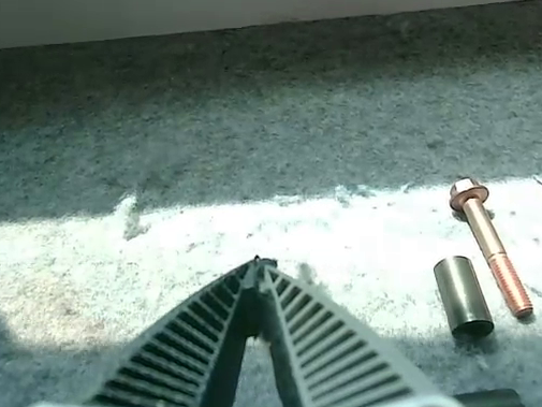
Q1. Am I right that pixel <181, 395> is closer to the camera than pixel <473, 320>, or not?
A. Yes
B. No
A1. A.

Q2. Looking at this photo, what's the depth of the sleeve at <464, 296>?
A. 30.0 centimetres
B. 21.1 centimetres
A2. B.

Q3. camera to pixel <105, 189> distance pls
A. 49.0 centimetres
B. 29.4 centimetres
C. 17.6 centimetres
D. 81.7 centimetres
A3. B.

